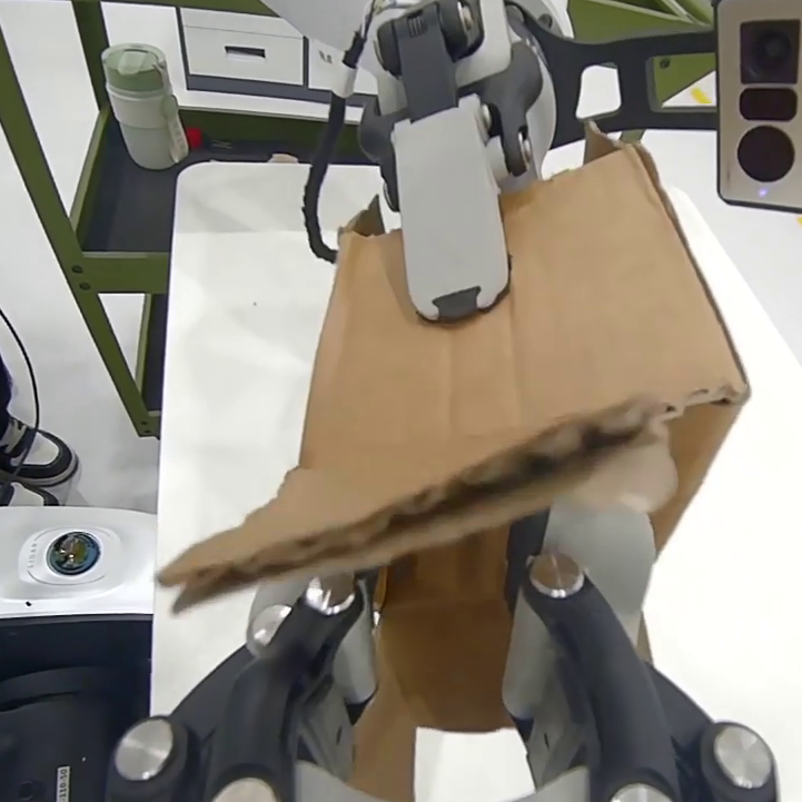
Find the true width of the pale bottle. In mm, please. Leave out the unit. 80
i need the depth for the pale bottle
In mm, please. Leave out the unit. 662
